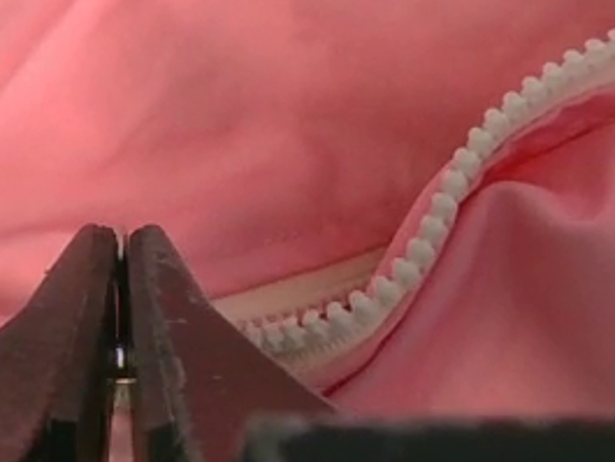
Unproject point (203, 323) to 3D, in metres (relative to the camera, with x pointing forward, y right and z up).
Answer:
(0.104, -0.011, -0.009)

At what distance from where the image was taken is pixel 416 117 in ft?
0.616

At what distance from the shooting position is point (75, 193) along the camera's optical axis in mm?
182

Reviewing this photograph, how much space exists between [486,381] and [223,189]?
5.6cm

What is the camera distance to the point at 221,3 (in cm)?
17.7

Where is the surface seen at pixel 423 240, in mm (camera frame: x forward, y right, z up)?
(170, 18, -1)

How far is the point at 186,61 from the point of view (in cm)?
18.0

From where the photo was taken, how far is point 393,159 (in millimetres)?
190

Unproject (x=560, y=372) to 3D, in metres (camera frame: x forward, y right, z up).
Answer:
(0.180, 0.041, -0.023)

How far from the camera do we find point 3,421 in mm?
76

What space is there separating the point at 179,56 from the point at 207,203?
0.028 meters

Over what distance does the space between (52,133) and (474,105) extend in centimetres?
7.6

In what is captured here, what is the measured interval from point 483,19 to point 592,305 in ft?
0.167

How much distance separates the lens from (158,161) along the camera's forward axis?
0.603 feet

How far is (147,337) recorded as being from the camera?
10.2 centimetres

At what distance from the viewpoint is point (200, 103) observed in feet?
0.599
